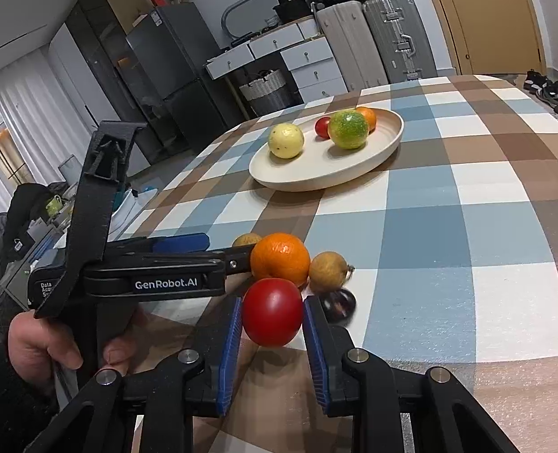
I'd like the distance from the camera to the surface at x=154, y=86. Answer in m.
2.63 meters
Please estimate how far the surface at x=214, y=37 lies from the surface at x=410, y=178. Answer in m.
3.25 meters
Is the surface at x=270, y=78 farther from the camera than the surface at x=410, y=178, or is it the other way around?
the surface at x=270, y=78
Camera distance of the surface at x=214, y=37 (m)?
2.56 meters
distance from camera to the surface at x=271, y=151 (m)?
0.41 meters
The surface at x=47, y=197 is less than 0.92 meters from camera, true? (Y/N)
N
Kindly provide the distance between the surface at x=271, y=151 and the surface at x=74, y=165. Answer in m.
1.70 meters
